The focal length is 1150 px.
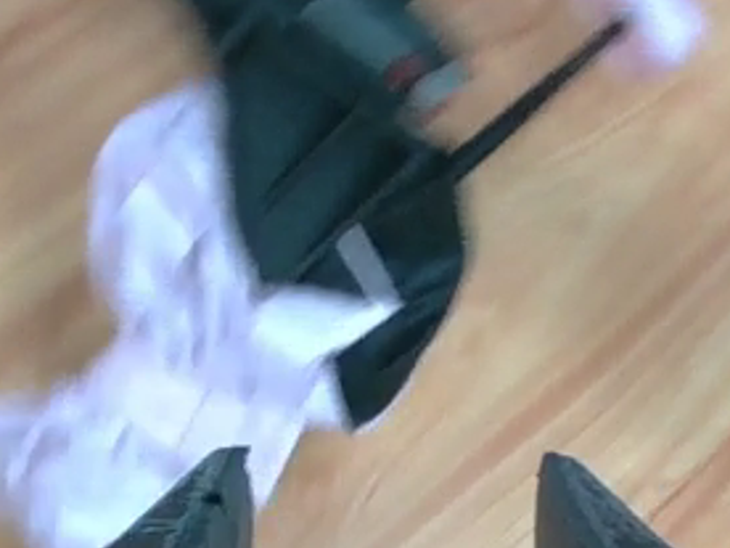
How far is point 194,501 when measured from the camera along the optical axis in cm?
12.1

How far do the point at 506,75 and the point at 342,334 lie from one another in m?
0.18

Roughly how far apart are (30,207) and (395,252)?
14.7 centimetres

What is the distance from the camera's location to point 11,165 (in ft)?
1.39

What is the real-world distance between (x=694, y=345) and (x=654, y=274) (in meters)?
0.03

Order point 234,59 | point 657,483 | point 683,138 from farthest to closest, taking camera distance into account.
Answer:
1. point 683,138
2. point 657,483
3. point 234,59

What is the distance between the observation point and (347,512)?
39.3 cm

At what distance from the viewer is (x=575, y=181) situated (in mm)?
467

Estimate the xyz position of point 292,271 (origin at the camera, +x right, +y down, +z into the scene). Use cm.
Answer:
(-2.1, 0.0, 34.1)

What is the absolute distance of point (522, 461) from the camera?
1.354 feet

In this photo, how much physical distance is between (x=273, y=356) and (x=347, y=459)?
0.237ft

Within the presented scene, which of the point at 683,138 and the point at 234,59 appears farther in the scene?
the point at 683,138

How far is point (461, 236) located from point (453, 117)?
0.12 metres

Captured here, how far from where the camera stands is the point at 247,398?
34.8 cm

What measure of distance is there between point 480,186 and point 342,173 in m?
0.14

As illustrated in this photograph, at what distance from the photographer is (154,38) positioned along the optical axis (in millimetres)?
456

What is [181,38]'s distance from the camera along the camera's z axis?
1.503 feet

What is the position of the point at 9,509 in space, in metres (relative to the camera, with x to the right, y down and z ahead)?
(-0.111, 0.074, 0.357)

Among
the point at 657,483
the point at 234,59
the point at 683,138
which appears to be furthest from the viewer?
the point at 683,138

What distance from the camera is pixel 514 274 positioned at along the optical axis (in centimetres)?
44.4

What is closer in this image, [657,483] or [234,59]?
[234,59]

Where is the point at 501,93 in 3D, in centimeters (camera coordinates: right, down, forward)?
(5.7, -7.4, 47.7)
